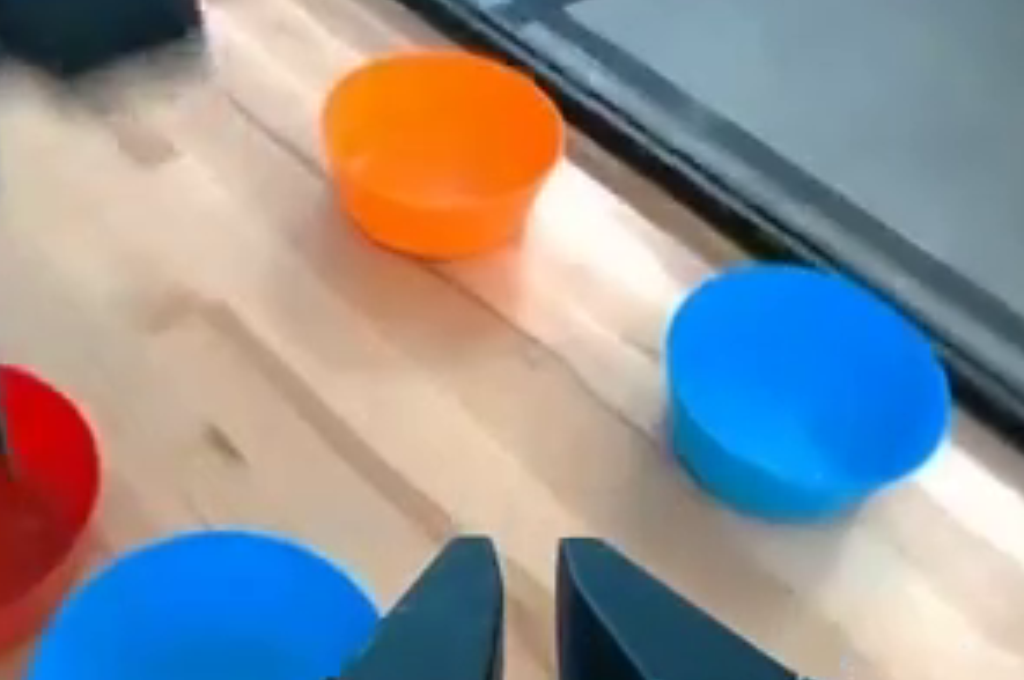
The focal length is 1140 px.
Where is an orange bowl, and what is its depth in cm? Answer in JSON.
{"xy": [439, 123], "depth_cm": 59.5}
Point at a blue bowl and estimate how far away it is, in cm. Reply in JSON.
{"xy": [216, 622], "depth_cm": 39.1}
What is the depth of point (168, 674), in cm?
38.7
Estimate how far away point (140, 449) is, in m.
0.471
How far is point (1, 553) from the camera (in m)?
0.431
